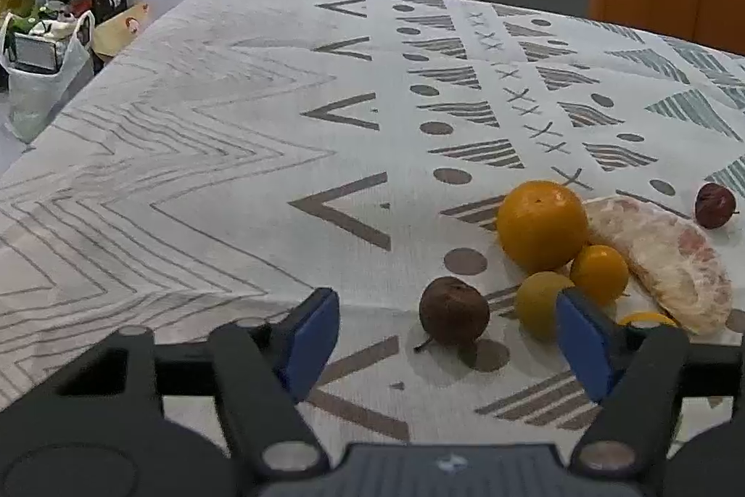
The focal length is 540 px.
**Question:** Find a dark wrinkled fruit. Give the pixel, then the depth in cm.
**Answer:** (454, 310), 18.5 cm

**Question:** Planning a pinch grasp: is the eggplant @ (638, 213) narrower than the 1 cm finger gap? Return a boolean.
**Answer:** eggplant not found

